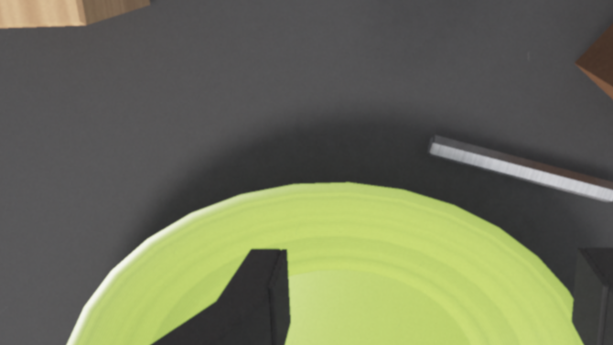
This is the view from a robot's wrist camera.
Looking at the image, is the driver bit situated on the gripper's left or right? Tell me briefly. From what I can see, right.
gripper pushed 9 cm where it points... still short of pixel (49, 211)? No
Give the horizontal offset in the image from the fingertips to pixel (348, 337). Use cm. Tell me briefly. Probably 2.3 cm to the left.
